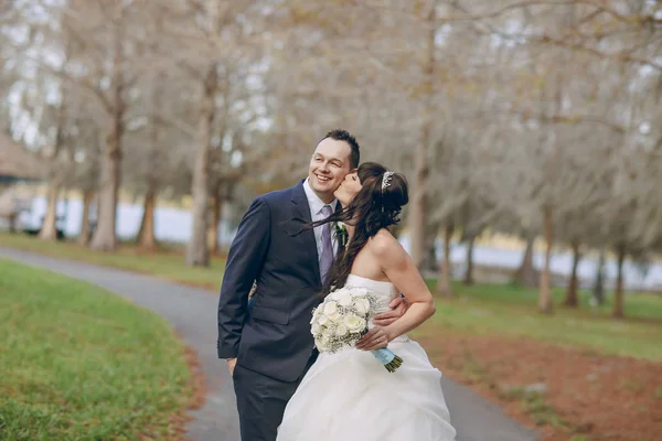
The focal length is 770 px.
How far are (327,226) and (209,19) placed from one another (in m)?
22.9

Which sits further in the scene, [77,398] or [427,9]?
[427,9]

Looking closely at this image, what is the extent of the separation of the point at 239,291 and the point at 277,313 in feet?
0.73

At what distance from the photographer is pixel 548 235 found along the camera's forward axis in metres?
23.1

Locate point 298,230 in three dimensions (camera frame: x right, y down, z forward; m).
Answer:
(-0.17, 0.05, 3.94)

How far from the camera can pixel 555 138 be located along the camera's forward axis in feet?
68.3

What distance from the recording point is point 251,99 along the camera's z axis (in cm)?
2559

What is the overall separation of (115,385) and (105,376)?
326mm

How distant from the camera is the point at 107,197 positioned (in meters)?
30.7

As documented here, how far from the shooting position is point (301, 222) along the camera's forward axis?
13.1 ft

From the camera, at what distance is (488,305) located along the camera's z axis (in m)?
24.4

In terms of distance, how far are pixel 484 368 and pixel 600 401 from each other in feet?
6.79

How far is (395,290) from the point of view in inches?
151

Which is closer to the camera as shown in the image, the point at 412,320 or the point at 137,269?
the point at 412,320

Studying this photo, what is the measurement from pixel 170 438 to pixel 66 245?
27.9 meters

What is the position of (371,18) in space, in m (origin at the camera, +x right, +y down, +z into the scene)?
(1.10, -5.51, 20.83)

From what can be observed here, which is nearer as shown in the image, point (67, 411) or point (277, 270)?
point (277, 270)

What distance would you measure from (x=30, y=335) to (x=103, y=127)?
24.4m

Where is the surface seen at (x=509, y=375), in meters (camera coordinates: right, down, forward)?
(2.46, 2.14, 10.55)

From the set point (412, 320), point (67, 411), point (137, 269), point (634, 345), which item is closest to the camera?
point (412, 320)

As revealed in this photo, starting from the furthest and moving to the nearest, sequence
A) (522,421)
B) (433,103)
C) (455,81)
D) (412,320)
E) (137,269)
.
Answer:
(137,269) → (433,103) → (455,81) → (522,421) → (412,320)

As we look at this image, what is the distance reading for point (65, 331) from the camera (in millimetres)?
9531

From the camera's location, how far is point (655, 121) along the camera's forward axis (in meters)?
13.9
